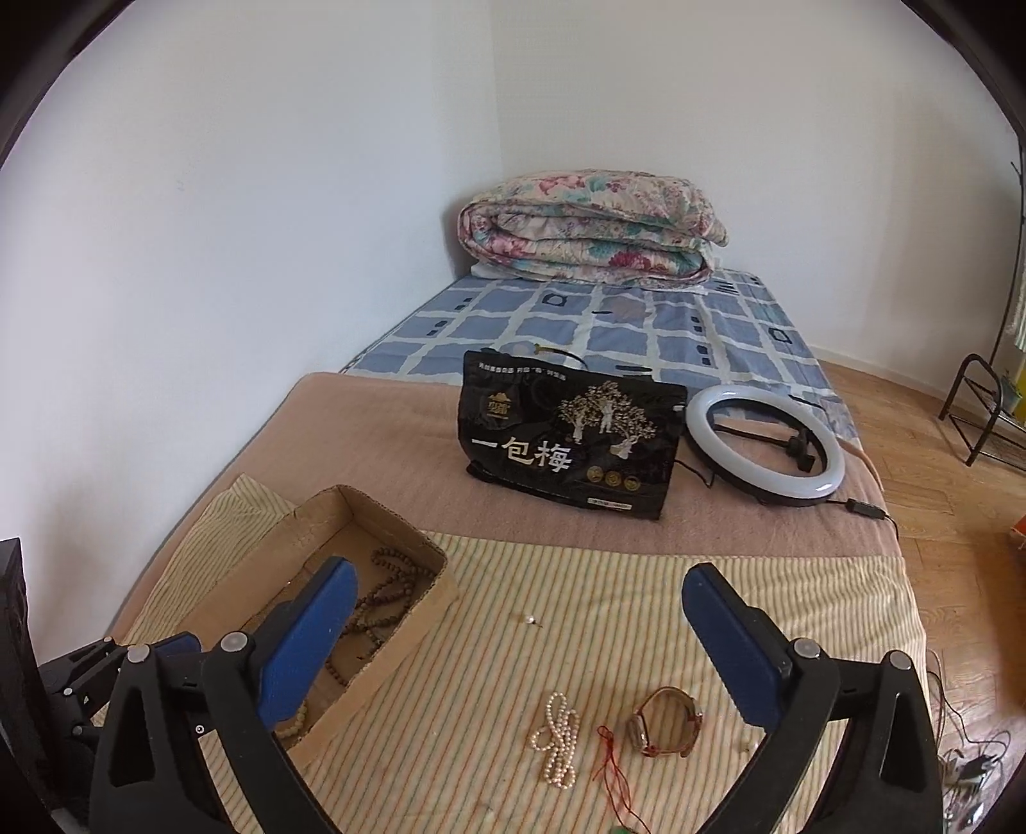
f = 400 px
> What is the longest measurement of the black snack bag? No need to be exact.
I make the black snack bag about 234 mm.
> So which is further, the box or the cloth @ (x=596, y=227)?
The cloth is deeper.
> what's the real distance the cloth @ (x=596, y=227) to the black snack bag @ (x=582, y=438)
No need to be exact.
About 808 mm.
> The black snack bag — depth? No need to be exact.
Estimated at 401 mm.
